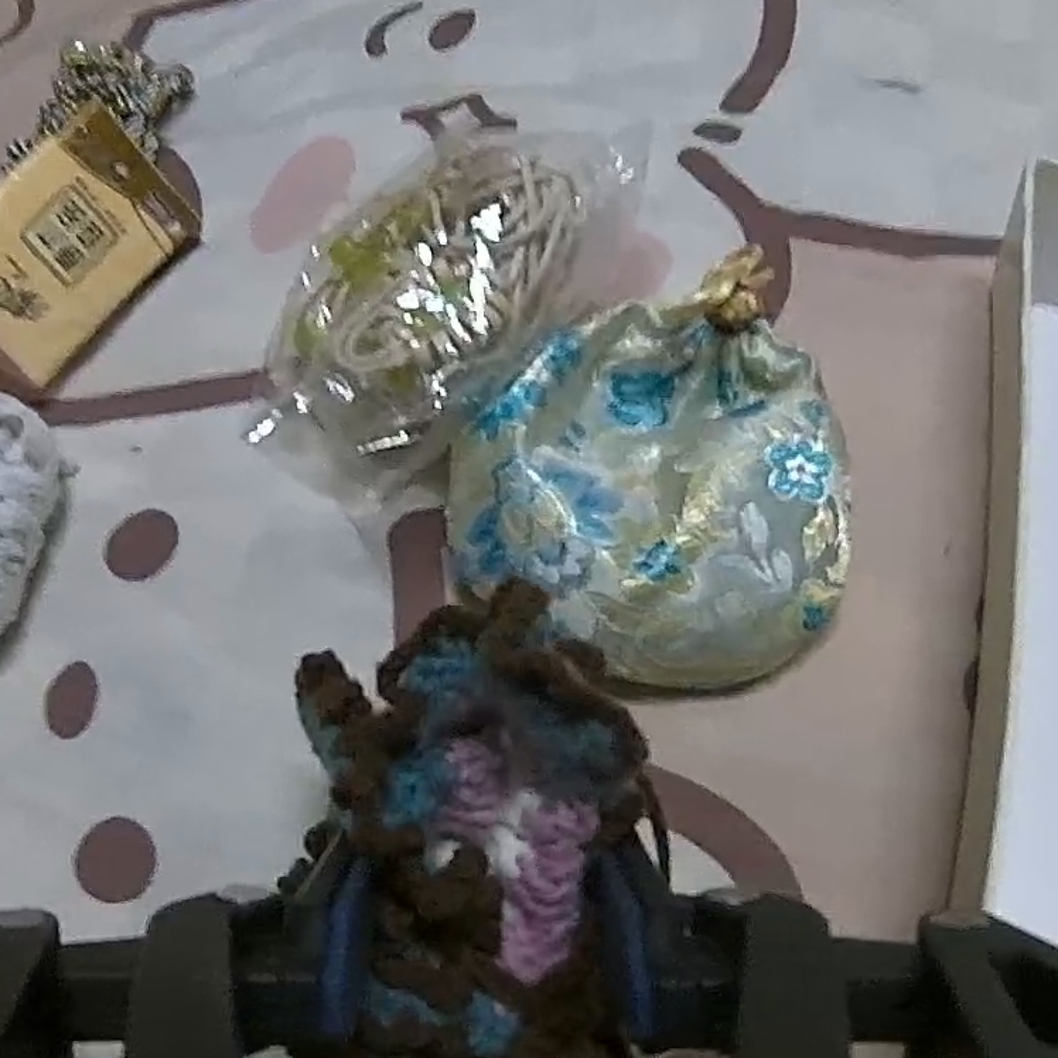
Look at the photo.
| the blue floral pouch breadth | 9 centimeters. |
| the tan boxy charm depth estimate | 28 centimeters. |
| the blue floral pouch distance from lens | 22 centimeters. |
